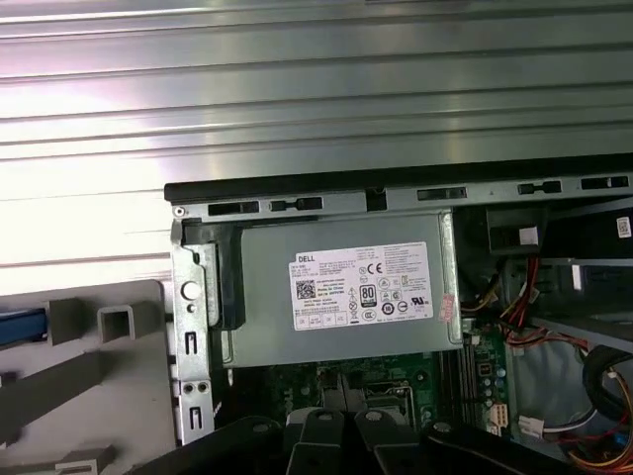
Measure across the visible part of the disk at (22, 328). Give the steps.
Actual size ≈ 2.4 cm
Edges: (20, 311), (25, 341)
Apparent size = √((25 - 20)² + (341 - 311)²) = 30 px
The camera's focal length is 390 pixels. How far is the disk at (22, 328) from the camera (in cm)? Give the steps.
Depth = focal length · actual size / apparent size = 390 · 2.4 / 30 = 31.2 cm
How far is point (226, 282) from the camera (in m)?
0.21
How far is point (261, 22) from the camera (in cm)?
38.4
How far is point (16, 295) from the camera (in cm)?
36.4
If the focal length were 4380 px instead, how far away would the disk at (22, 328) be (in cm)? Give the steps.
Depth = focal length · actual size / apparent size = 4380 · 2.4 / 30 = 350.4 cm
